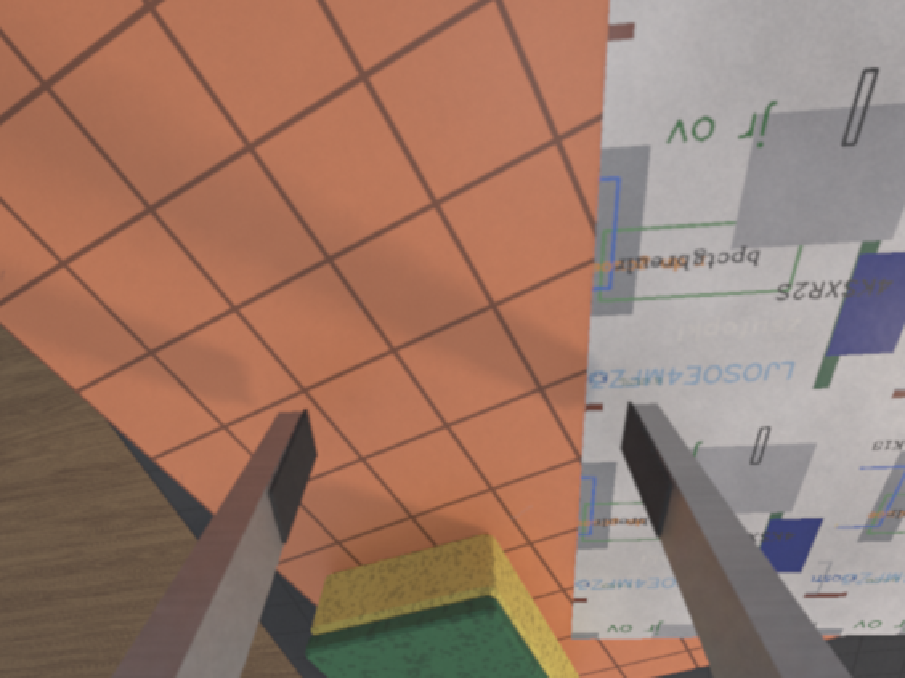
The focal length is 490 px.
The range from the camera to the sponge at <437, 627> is fifteen centimetres.
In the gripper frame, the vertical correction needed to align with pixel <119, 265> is four centimetres up.
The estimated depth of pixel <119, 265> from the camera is twelve centimetres.
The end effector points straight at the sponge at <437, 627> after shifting one centimetre to the left and six centimetres down.
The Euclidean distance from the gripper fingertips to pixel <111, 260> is ten centimetres.
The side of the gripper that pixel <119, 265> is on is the left.
